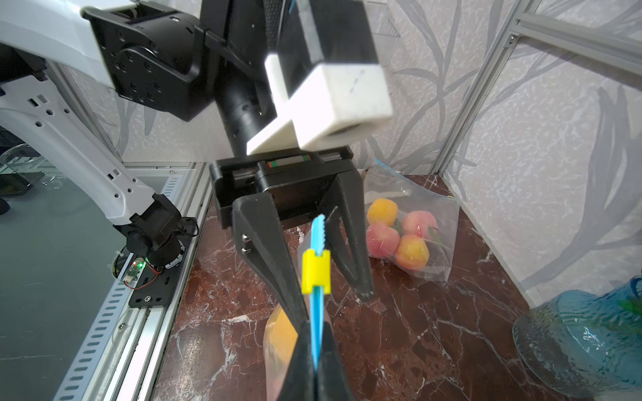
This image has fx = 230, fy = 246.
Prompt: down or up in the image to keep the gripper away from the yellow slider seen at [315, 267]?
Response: Down

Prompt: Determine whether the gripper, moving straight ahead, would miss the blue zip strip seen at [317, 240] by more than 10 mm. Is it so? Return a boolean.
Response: True

